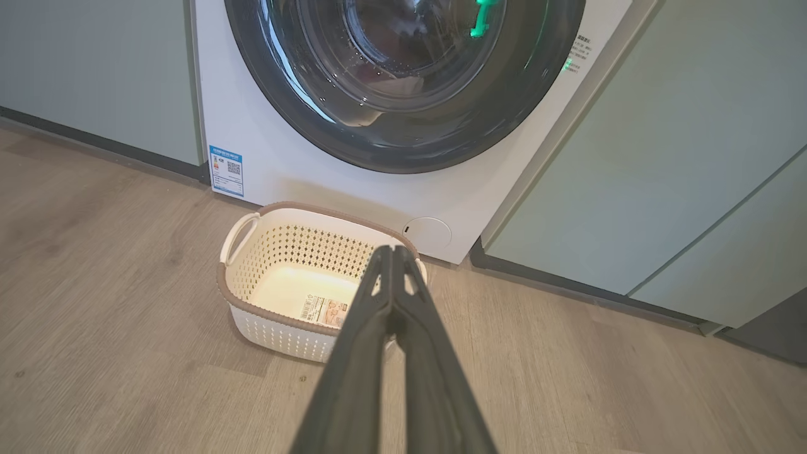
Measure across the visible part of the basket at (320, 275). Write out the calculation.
Physical size: about 25.5 cm
Endpoints: (295, 356), (340, 213)
Size in the image = sqrt((340 - 295)^2 + (356 - 213)^2) = 150 px
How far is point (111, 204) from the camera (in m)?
0.645
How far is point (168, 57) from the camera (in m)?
0.521
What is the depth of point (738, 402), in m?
0.758
